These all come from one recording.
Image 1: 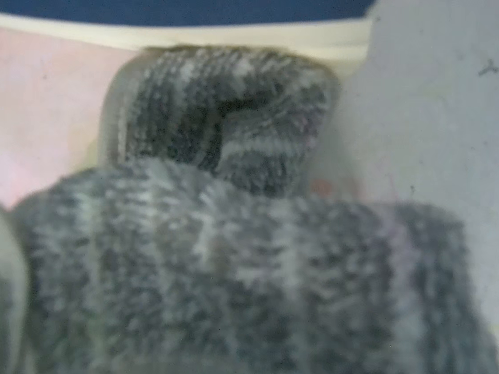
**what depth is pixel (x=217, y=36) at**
63 millimetres

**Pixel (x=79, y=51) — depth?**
89 millimetres

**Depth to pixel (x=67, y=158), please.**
95 millimetres

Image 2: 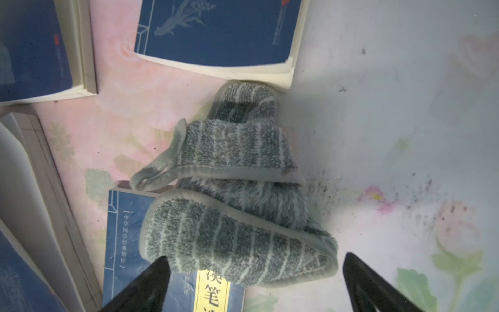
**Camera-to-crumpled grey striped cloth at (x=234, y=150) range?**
111 millimetres

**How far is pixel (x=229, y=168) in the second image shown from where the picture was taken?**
108 millimetres

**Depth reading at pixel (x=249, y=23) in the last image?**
128 millimetres

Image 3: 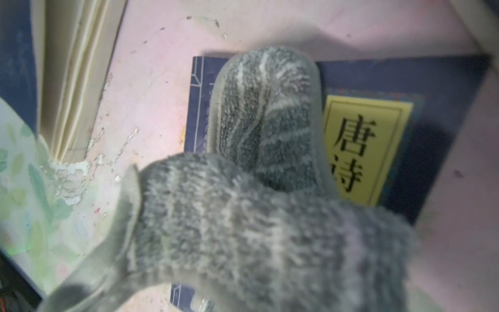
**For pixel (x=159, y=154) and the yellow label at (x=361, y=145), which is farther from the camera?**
pixel (x=159, y=154)

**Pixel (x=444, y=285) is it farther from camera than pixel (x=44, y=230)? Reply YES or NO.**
NO

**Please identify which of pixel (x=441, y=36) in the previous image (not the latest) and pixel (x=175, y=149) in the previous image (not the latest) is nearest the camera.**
pixel (x=175, y=149) in the previous image (not the latest)

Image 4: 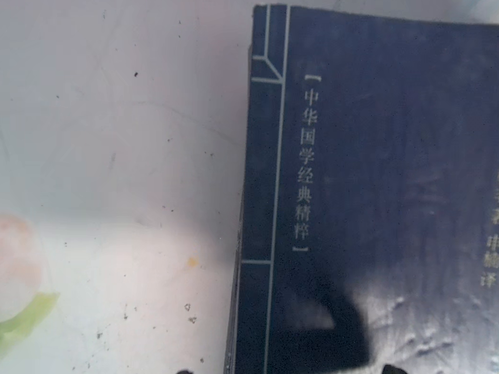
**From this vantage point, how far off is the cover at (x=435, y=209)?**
95 millimetres

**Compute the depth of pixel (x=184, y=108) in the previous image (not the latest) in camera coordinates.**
130 millimetres

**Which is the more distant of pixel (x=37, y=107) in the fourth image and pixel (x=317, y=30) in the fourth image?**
pixel (x=37, y=107) in the fourth image

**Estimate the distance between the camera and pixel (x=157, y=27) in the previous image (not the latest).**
127 millimetres

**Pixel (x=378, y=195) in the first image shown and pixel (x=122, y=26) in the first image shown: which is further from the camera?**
pixel (x=378, y=195) in the first image shown

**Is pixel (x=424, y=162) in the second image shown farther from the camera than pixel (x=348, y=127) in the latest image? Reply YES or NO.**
YES

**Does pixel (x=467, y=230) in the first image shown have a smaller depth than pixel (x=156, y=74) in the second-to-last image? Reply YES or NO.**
YES

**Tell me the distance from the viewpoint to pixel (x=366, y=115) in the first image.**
90 millimetres

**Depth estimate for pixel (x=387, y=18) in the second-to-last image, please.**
89 millimetres

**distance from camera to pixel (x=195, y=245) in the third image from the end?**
103 millimetres

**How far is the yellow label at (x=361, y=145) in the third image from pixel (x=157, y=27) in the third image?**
153 millimetres

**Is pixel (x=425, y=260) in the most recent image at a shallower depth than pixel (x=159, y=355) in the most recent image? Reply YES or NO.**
YES

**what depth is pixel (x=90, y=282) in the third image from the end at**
169 millimetres

